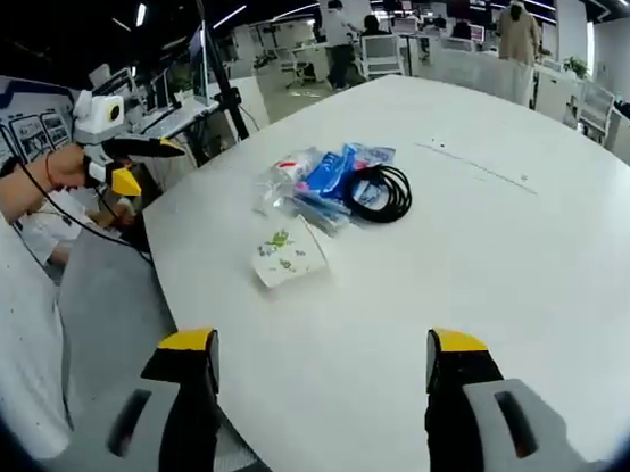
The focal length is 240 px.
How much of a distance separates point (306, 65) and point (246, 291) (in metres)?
4.851

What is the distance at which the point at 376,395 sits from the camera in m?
0.196

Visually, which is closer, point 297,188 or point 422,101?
point 297,188

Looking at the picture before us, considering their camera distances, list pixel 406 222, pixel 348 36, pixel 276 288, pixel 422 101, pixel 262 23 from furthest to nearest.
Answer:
pixel 262 23
pixel 348 36
pixel 422 101
pixel 406 222
pixel 276 288

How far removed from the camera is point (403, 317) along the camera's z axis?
0.245m

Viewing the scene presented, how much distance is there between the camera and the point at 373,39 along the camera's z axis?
2.027 metres

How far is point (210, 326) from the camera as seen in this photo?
285 millimetres

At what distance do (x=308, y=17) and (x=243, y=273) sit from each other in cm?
571.1

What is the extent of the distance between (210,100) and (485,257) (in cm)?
73.1

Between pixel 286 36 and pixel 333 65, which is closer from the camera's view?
pixel 333 65

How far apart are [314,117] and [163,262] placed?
1.891 feet

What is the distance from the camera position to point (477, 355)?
6.7 cm

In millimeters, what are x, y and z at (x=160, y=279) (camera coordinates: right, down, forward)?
(-275, 81, 360)

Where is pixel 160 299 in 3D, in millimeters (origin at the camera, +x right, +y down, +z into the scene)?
(-269, 115, 347)

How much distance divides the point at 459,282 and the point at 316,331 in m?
0.182

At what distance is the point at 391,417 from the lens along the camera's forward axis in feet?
0.576

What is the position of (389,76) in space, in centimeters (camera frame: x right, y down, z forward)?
(35.5, -75.4, 91.9)

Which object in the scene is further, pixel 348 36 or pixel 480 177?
pixel 348 36

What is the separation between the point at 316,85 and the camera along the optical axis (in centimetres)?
378.8

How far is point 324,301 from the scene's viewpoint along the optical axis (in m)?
0.282

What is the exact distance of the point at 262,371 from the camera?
0.774ft

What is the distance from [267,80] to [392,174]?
16.960 ft

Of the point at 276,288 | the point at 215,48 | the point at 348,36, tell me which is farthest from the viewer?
the point at 348,36
